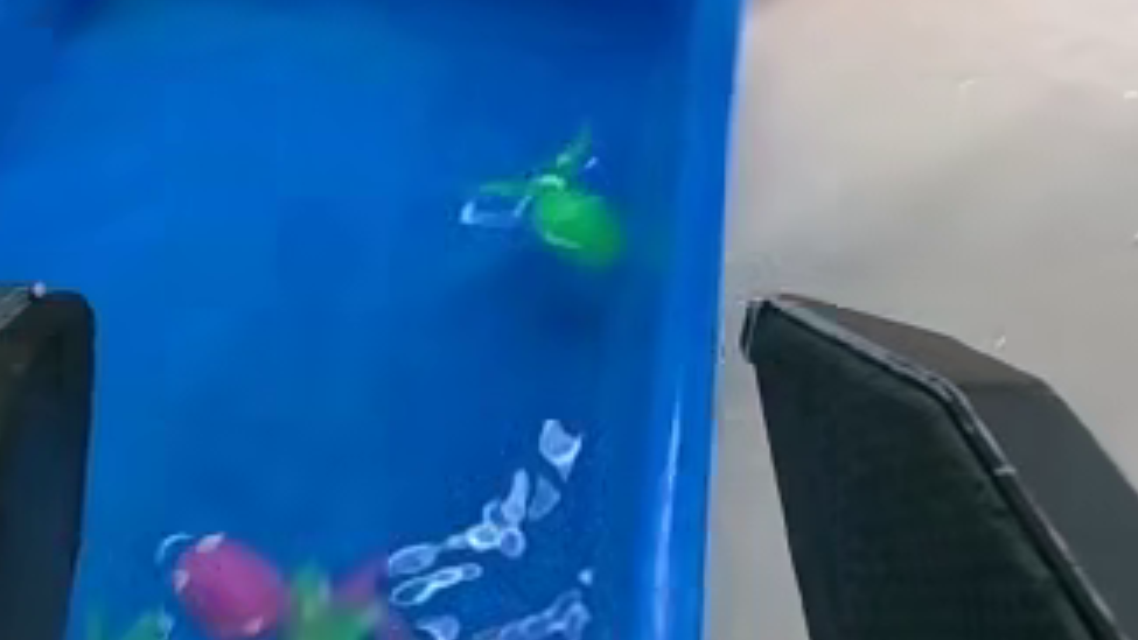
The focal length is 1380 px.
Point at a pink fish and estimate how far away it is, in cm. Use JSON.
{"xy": [229, 585], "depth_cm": 25.2}
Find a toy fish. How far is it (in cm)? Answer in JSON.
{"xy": [572, 218], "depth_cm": 32.2}
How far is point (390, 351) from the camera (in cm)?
30.2
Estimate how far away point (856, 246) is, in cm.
34.0
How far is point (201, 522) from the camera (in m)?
0.267
